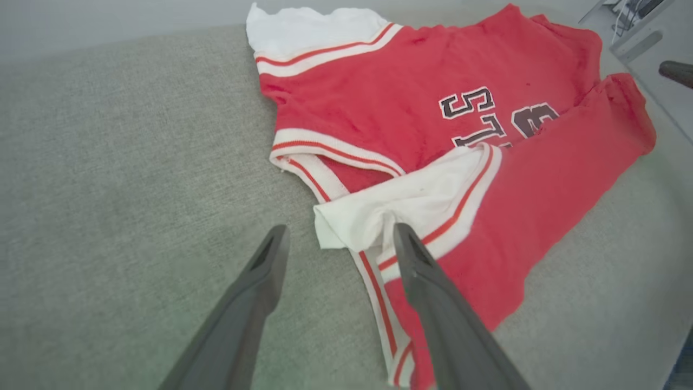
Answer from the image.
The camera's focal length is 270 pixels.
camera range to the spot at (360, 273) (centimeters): 17
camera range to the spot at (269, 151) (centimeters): 19
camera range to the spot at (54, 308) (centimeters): 12
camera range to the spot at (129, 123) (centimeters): 18
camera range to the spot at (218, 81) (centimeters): 22
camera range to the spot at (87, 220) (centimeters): 14
